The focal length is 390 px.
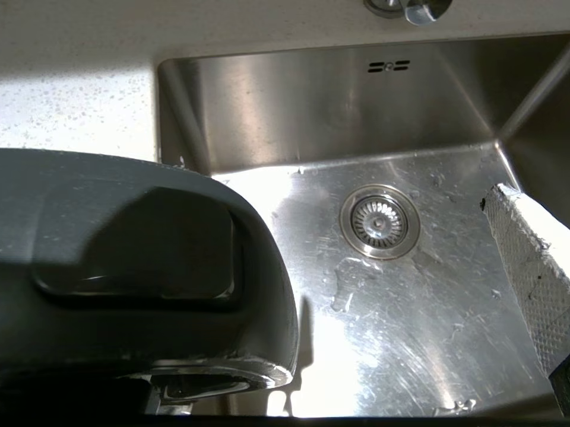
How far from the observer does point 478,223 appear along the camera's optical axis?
1.847 feet

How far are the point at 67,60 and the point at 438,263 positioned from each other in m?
0.50

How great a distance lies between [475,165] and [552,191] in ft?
0.38

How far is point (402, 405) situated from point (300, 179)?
0.32 metres

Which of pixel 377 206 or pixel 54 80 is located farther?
pixel 377 206

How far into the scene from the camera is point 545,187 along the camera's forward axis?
50.0 centimetres

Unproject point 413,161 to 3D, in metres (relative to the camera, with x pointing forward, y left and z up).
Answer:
(0.580, -0.196, 0.080)

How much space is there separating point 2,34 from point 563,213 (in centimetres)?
64.6

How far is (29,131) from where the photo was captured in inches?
14.01

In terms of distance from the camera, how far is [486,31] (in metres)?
0.41

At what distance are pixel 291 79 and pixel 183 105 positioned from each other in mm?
118

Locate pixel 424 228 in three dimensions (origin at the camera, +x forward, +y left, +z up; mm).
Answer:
(556, -205, -22)

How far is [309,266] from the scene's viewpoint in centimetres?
52.1

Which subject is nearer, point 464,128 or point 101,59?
point 101,59

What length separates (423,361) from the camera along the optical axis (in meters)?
0.48

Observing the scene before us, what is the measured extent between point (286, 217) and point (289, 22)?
0.25 meters

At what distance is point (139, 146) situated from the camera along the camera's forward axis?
0.36m

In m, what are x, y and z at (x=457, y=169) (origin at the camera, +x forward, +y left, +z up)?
(0.577, -0.264, 0.067)

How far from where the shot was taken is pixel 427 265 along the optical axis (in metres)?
0.53

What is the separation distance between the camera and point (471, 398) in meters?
0.47
